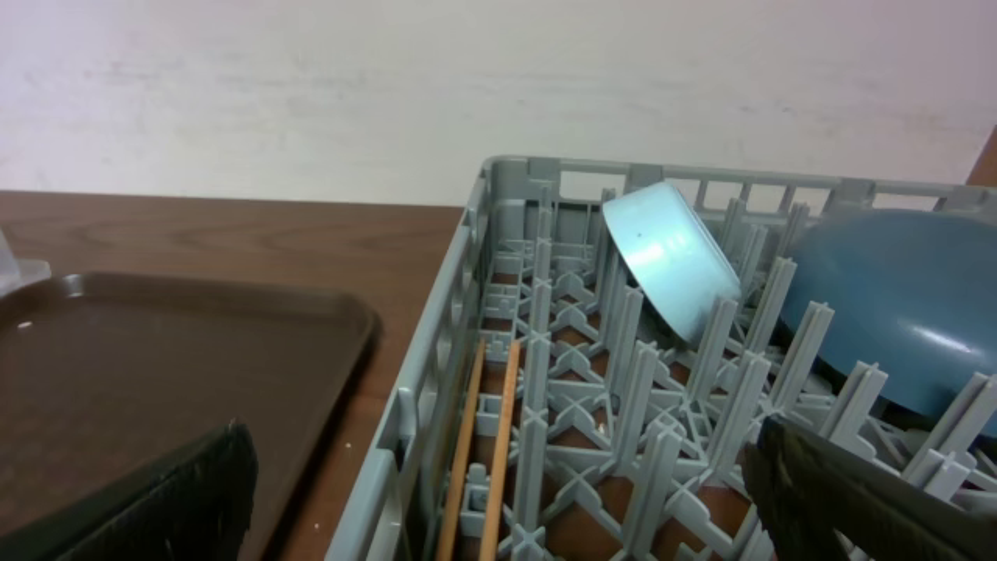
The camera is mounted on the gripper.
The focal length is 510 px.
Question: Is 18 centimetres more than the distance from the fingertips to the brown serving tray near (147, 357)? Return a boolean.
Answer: False

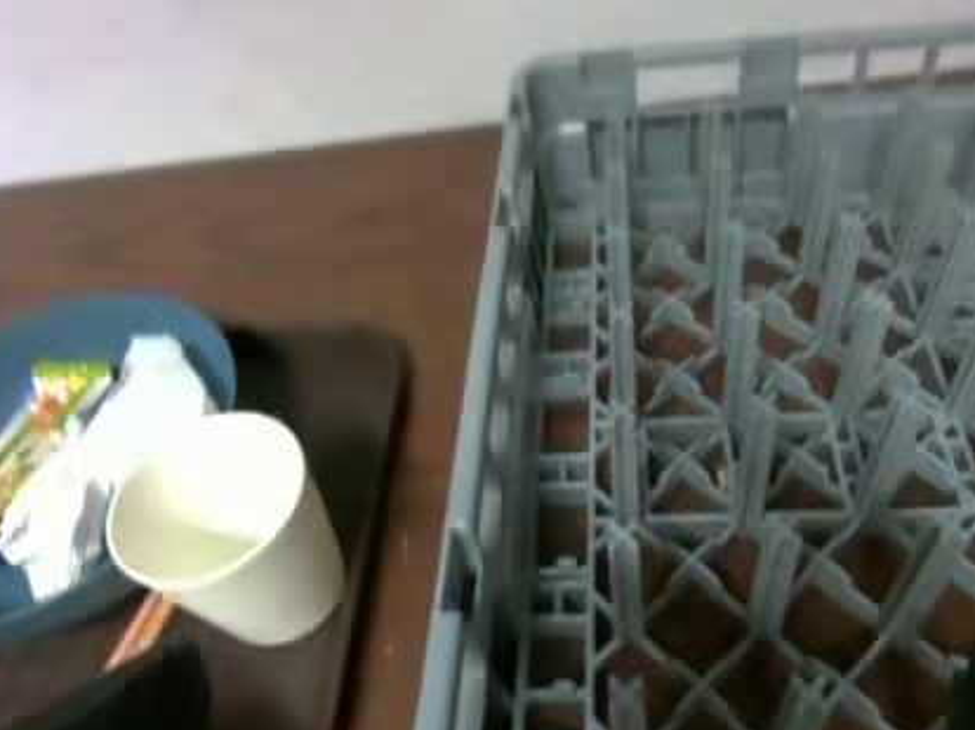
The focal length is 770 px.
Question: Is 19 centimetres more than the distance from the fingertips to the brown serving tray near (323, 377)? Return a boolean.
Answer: False

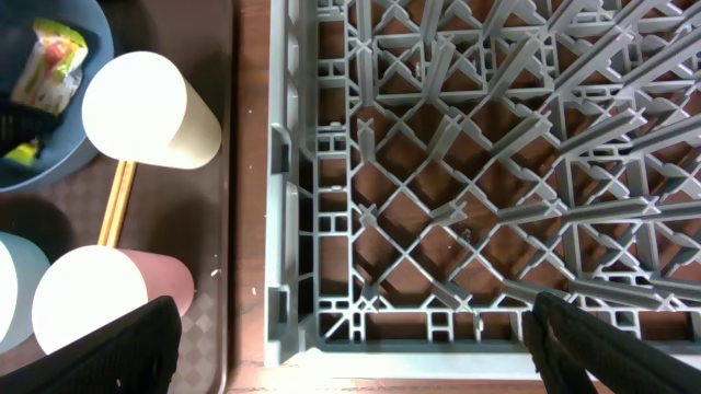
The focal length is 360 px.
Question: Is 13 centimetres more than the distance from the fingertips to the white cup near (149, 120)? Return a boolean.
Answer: False

